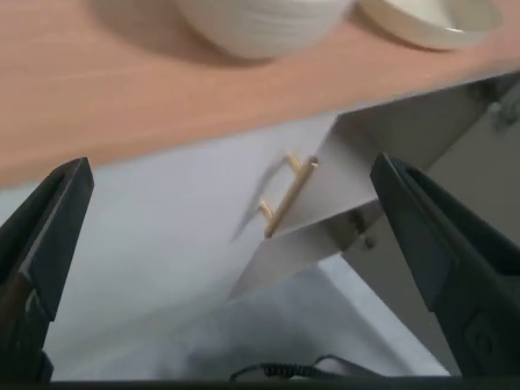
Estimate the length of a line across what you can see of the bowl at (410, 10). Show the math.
Physical span ≈ 14.2 cm
Edges: (363, 10), (498, 10)
Span in pixels = 498 - 363 = 135 px
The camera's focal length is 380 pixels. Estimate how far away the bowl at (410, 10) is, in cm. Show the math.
Distance from the camera = focal length · physical span / span in pixels = 380 · 14.2 / 135 = 40.0 cm
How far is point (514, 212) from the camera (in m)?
0.604
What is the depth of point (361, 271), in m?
0.926
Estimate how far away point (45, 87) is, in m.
0.218
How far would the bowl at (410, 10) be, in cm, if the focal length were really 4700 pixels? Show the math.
Distance from the camera = focal length · physical span / span in pixels = 4700 · 14.2 / 135 = 494.4 cm
